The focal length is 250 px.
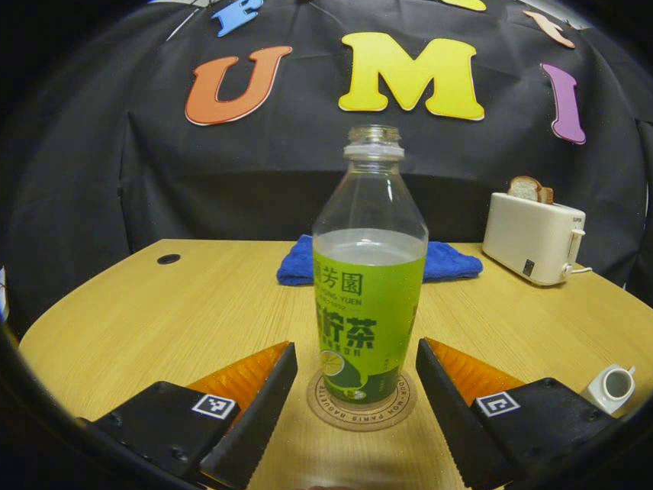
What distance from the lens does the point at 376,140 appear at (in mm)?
105

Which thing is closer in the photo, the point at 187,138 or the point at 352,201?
the point at 352,201

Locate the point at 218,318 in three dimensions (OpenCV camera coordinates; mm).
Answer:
(-141, 105, 279)

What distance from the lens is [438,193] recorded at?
1.639 ft

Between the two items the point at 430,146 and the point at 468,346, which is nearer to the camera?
the point at 468,346

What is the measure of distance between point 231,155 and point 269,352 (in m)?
0.528

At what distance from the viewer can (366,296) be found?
0.361ft

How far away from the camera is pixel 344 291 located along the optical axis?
11.3cm

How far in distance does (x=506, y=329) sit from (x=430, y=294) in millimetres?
127

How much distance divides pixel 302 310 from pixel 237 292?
0.113m

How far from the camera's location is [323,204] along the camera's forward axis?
0.534 meters

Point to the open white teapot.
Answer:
[610, 386]

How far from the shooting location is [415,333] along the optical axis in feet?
0.794

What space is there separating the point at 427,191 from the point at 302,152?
0.963 ft

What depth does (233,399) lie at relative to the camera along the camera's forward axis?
8.2cm

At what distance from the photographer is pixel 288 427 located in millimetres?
131

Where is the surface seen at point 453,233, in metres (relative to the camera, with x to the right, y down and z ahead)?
(0.309, -0.034, 0.537)

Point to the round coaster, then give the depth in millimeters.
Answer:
(361, 407), 141 millimeters

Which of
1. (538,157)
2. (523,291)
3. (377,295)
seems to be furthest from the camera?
(538,157)
